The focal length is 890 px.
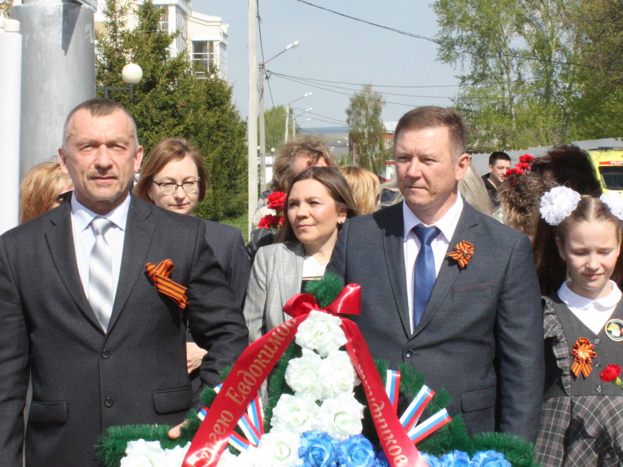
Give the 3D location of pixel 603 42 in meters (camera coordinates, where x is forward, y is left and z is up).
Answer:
(23.46, -7.74, 5.06)

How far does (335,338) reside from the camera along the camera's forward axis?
245 centimetres

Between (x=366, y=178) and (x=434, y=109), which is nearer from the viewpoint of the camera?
(x=434, y=109)

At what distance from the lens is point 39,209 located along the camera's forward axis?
12.8ft

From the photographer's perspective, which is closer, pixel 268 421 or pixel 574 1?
pixel 268 421

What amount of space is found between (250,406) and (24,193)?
1899mm

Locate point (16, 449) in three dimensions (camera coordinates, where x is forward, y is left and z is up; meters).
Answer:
(2.73, 0.89, -0.65)

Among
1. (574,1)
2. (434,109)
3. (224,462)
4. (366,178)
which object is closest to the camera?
(224,462)

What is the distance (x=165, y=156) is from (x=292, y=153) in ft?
3.84

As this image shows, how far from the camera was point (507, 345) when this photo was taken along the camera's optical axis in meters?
2.80

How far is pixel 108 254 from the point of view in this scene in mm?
2783

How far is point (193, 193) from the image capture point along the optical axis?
4597 millimetres

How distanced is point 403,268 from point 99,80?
61.8 feet

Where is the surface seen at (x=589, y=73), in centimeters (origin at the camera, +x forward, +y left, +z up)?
(3700, -1162, 669)

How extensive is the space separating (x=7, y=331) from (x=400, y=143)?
4.41 ft

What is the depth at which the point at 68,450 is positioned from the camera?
2.68 meters

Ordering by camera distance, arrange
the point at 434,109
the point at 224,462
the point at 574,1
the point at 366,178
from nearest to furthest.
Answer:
the point at 224,462 < the point at 434,109 < the point at 366,178 < the point at 574,1

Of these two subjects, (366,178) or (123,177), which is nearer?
(123,177)

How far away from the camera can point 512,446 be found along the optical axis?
2.50 metres

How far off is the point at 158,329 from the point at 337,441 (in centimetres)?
67

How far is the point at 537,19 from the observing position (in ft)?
154

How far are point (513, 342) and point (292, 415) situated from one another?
77 cm

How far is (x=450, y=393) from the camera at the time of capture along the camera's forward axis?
2.76 m
